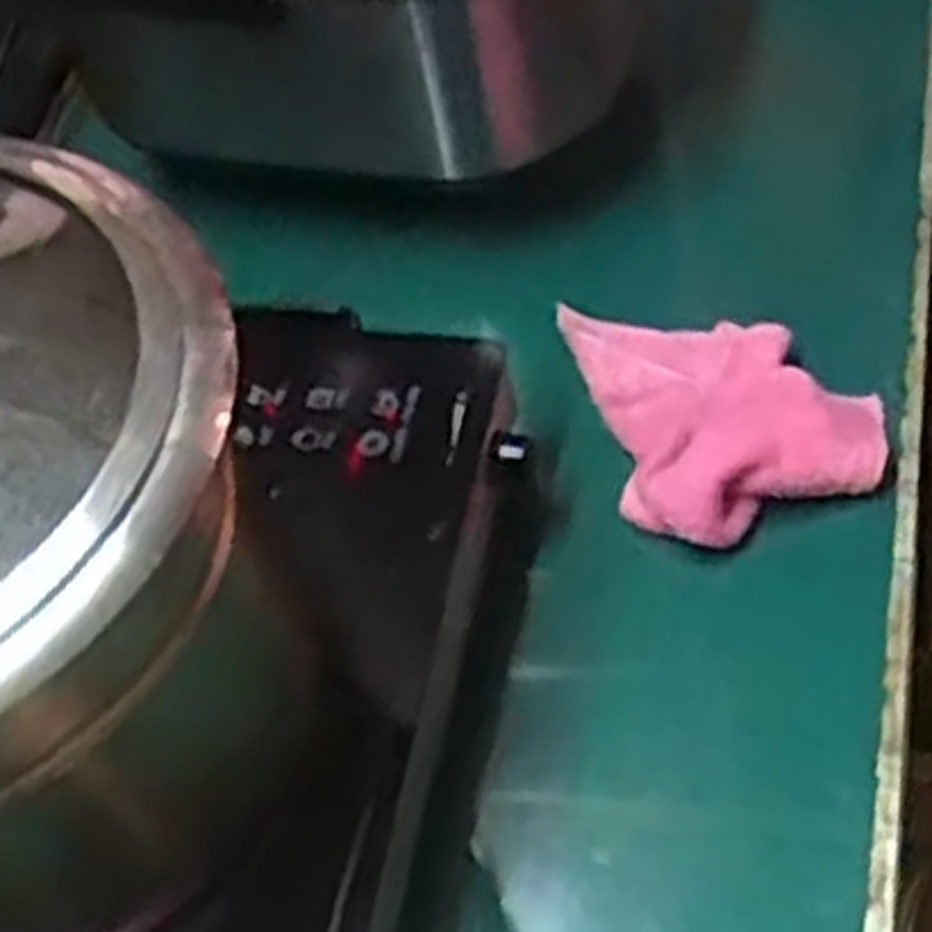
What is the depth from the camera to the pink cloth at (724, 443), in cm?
77.1
